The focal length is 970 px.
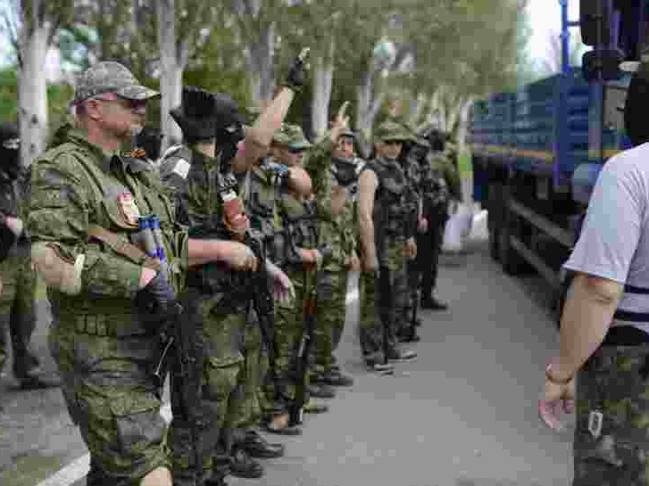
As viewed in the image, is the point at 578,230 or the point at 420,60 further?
the point at 420,60

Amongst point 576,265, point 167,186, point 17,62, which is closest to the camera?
point 576,265

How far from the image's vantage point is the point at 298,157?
19.5 feet

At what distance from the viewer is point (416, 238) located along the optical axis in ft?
31.4

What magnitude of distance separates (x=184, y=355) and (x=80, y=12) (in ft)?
75.6

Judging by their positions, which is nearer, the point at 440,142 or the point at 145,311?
the point at 145,311

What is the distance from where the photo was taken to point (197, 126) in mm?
4274

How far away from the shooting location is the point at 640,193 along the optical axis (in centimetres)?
276

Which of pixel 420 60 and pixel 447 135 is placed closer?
pixel 447 135

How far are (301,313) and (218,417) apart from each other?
1.73 m

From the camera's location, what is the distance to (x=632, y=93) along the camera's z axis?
116 inches

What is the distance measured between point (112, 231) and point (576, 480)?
1.75m

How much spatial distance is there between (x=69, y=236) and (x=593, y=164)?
411 centimetres

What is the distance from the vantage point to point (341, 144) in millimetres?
7051

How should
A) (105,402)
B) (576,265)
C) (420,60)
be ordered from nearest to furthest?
(576,265) < (105,402) < (420,60)

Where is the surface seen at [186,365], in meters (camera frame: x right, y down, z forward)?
(-0.51, 0.45, 3.55)

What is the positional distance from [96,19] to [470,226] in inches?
539

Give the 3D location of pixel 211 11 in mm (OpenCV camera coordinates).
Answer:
(-2646, -5416, 22508)

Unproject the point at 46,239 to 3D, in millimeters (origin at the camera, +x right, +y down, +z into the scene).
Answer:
(-934, -12, 3234)

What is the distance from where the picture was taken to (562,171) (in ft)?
25.4

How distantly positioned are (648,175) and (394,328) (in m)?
5.26

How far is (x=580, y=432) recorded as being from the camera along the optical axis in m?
2.97

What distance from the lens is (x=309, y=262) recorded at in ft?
19.8
